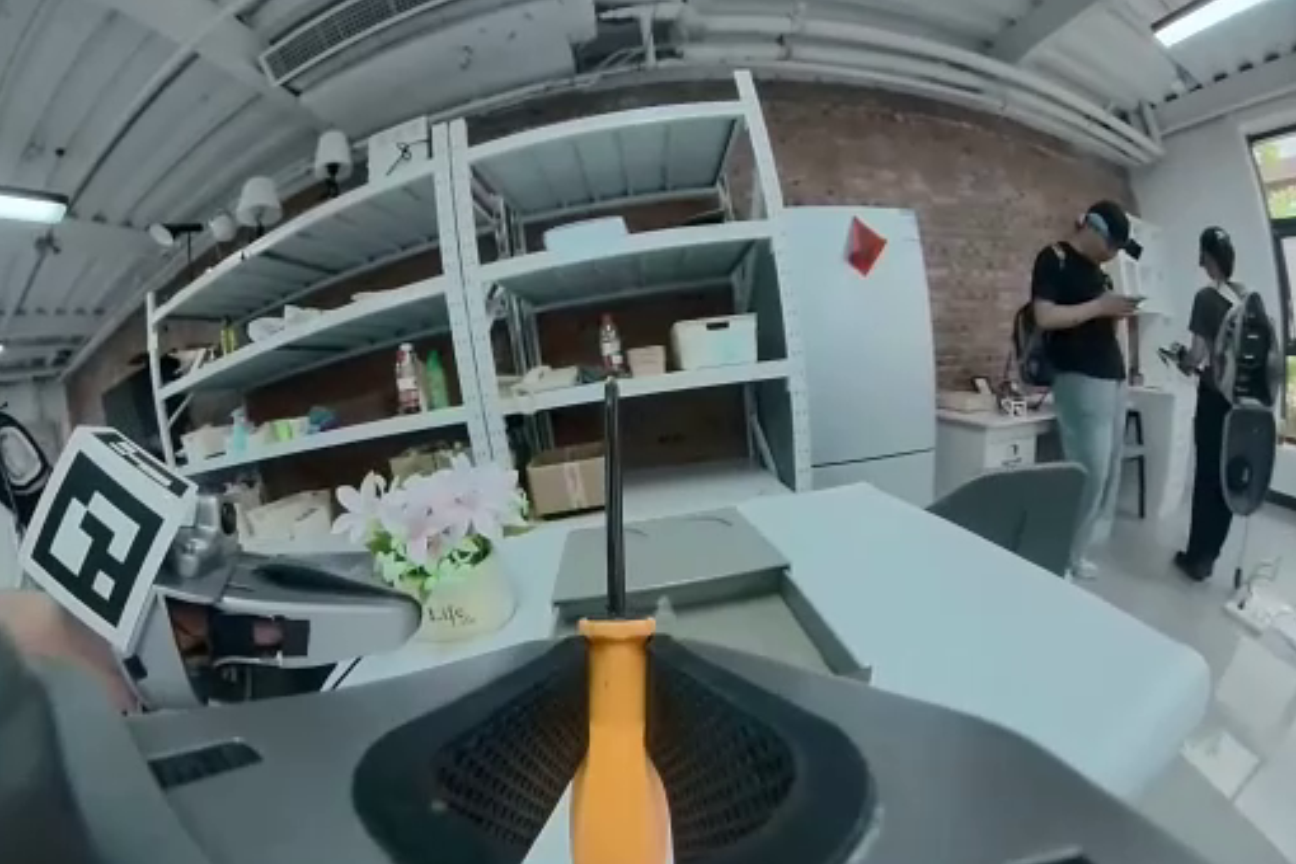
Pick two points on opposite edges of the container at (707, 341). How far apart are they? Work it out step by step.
True span ≈ 25.3 cm
Edges: (671, 346), (755, 338)
Apparent span = √((755 − 671)² + (346 − 338)²) = 84 px
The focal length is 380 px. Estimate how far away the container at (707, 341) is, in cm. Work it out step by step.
Depth = focal length × true span ÷ apparent span = 380 × 25.3 ÷ 84 = 114.5 cm
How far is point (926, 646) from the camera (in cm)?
25.4
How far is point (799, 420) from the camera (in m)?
1.093
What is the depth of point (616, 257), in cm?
109.2
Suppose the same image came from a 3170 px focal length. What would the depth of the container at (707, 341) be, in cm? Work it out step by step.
Depth = focal length × true span ÷ apparent span = 3170 × 25.3 ÷ 84 = 954.8 cm
